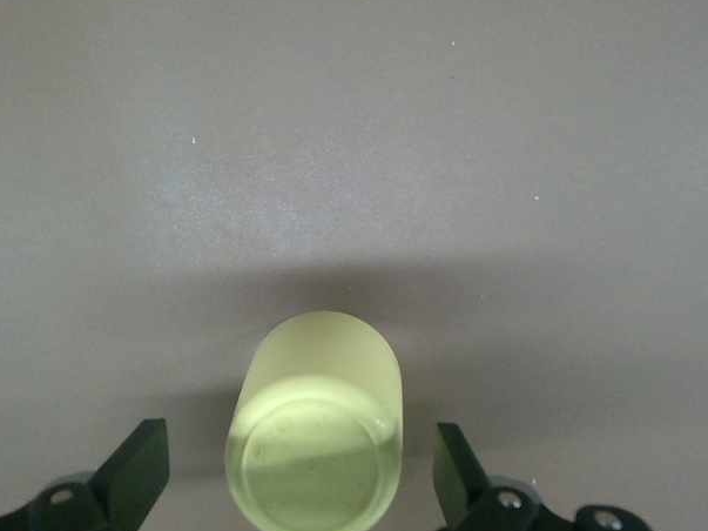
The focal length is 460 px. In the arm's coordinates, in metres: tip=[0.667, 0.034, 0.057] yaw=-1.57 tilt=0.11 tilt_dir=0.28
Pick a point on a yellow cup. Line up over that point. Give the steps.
Yellow cup: at (315, 431)
Going straight down, the gripper lands at: (305, 434)
Gap right in the picture ≈ 0.005 m
Gap up in the picture ≈ 0.010 m
Picture right, in the arm's axes = (cos(yaw), sin(yaw)) = (cos(-1.57), sin(-1.57)) = (0.001, -1.000)
Picture up, in the arm's axes = (-sin(yaw), cos(yaw)) = (1.000, 0.001)
Move = gap right × picture right + gap up × picture up = 0.005 × (0.001, -1.000) + 0.010 × (1.000, 0.001) = (0.010, -0.005) m
Goal = tip + move = (0.667, 0.034) + (0.010, -0.005) = (0.677, 0.029) m
Length of the move = √(0.010² + (-0.005)²) = 0.011 m
Lined up before moving (within 0.02 m)? 0.011 < 0.02, so yes
